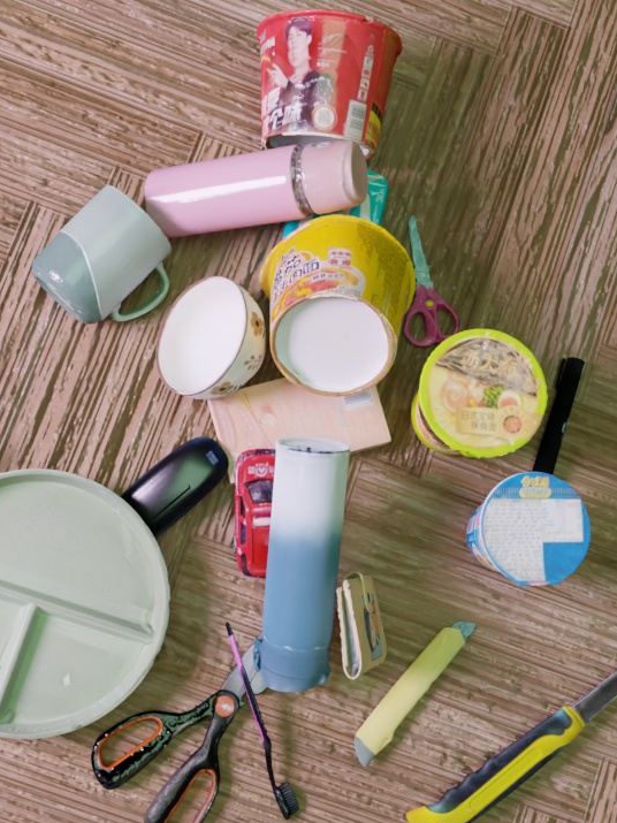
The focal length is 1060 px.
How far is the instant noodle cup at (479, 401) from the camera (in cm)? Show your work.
Edges: (411, 402), (548, 402)
Physical span across the view ~ 12.4 cm
Span in the image = 548 - 411 = 137 px
Distance from the camera = focal length * physical span / span in the image = 1060 * 12.4 / 137 = 95.9 cm
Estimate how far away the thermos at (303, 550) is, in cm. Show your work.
Edges: (313, 439), (289, 693)
Physical span across the view ~ 22.0 cm
Span in the image = sqrt((313 - 289)**2 + (693 - 439)**2) = 255 px
Distance from the camera = focal length * physical span / span in the image = 1060 * 22.0 / 255 = 91.5 cm
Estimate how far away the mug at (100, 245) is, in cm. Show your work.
Edges: (154, 221), (65, 311)
Physical span across the view ~ 11.6 cm
Span in the image = sqrt((154 - 65)**2 + (311 - 221)**2) = 127 px
Distance from the camera = focal length * physical span / span in the image = 1060 * 11.6 / 127 = 96.8 cm
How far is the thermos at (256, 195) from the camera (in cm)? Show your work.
Edges: (145, 209), (366, 170)
Physical span across the view ~ 20.5 cm
Span in the image = sqrt((366 - 145)**2 + (209 - 170)**2) = 224 px
Distance from the camera = focal length * physical span / span in the image = 1060 * 20.5 / 224 = 97.0 cm
